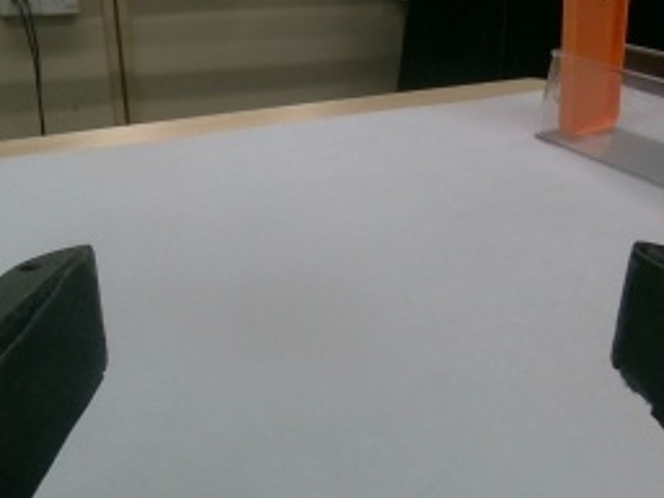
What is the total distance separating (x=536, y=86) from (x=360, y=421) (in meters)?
0.623

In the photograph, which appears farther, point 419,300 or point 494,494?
point 419,300

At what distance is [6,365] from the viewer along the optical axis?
2.55 inches

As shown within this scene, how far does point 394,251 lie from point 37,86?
129.2cm

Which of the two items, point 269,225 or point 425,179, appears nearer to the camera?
point 269,225

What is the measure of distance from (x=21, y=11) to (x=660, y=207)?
131.4cm

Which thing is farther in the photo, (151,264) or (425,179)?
(425,179)

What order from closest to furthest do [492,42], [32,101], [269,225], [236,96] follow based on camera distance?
[269,225] < [32,101] < [492,42] < [236,96]

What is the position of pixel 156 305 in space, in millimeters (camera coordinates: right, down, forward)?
(-80, 26, 251)

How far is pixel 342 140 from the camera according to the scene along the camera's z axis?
448 mm

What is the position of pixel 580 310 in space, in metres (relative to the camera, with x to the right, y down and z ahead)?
(0.119, 0.030, 0.277)

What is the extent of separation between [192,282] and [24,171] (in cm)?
17.3

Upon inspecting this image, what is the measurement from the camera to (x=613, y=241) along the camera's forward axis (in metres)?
0.339

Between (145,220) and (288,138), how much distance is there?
16.4 centimetres

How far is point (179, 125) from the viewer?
51.0 centimetres

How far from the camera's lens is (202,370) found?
0.220 m

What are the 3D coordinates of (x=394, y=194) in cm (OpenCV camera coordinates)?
(4.0, -3.6, 37.0)

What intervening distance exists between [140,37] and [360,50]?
715mm

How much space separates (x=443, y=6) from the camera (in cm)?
141.1

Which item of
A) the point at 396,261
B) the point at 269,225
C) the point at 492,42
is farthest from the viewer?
the point at 492,42

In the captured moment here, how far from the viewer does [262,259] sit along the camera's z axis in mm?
291

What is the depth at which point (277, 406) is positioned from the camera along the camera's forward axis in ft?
0.685

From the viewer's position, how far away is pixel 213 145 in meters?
0.417
